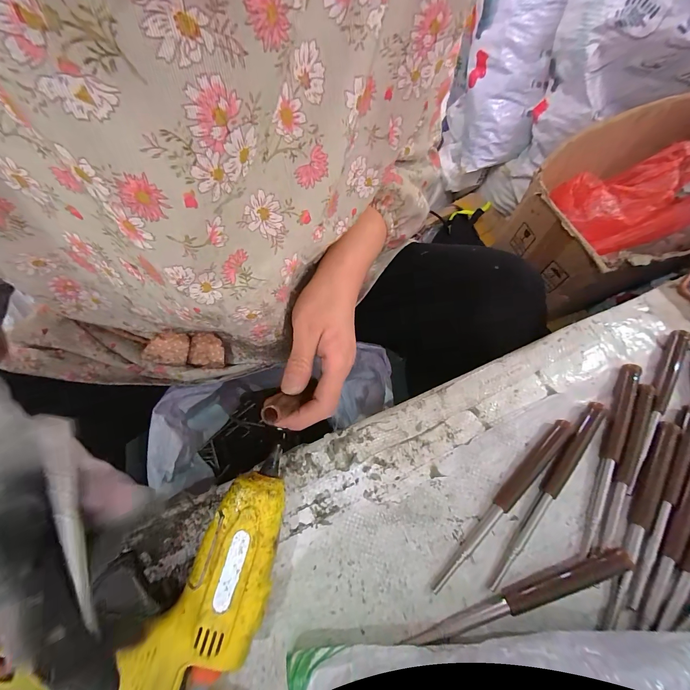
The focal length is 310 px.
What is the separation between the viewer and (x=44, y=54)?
89 millimetres

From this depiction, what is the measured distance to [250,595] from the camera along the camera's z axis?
0.634 ft

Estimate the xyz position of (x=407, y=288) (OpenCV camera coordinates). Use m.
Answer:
(0.087, -0.080, 0.439)

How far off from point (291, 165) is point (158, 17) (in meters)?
0.08

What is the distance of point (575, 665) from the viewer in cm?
18.3

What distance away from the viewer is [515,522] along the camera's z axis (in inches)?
9.94

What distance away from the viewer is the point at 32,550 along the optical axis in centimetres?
13.7

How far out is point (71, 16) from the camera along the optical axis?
8.4cm

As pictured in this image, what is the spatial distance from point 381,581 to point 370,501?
5.3 centimetres

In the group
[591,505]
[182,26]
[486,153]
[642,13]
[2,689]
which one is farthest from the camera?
[486,153]

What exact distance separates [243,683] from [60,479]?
0.603ft

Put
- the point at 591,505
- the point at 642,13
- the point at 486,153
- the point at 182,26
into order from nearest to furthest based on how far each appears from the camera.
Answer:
the point at 182,26
the point at 591,505
the point at 642,13
the point at 486,153

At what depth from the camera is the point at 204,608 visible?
0.19 m

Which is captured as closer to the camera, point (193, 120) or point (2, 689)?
point (193, 120)

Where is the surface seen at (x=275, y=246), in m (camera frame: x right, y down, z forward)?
(-0.040, -0.057, 0.180)

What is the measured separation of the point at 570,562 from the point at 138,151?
36.9 centimetres

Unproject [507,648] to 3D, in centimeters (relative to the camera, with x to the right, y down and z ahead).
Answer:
(9.6, 17.9, 18.4)

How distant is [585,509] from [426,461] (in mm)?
136

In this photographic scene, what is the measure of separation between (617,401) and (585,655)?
0.20 m

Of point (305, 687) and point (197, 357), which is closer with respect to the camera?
point (305, 687)

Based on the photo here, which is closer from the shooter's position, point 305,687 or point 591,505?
point 305,687

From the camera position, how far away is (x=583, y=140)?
68.3 cm

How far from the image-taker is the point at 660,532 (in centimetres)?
24.6
